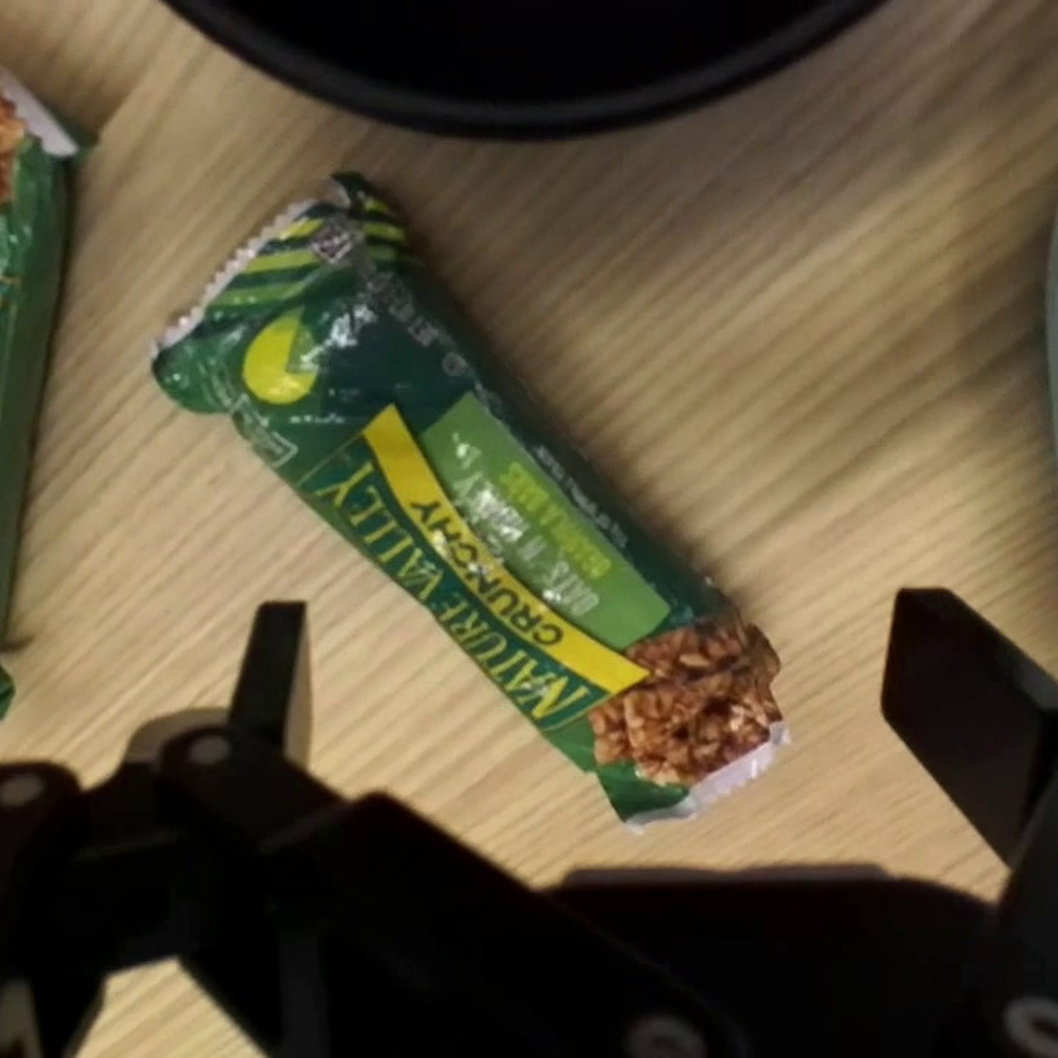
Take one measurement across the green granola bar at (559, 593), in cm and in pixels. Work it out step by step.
Actual span ≈ 13.3 cm
Endpoints: (234, 253), (740, 783)
Apparent span = sqrt((740 - 234)^2 + (783 - 253)^2) = 733 px
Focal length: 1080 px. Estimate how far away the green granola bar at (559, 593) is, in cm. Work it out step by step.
Depth = focal length * actual span / apparent span = 1080 * 13.3 / 733 = 19.6 cm
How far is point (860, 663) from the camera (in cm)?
21.5
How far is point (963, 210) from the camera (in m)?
0.18
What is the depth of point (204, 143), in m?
0.19
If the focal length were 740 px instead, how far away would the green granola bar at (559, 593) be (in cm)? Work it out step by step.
Depth = focal length * actual span / apparent span = 740 * 13.3 / 733 = 13.4 cm
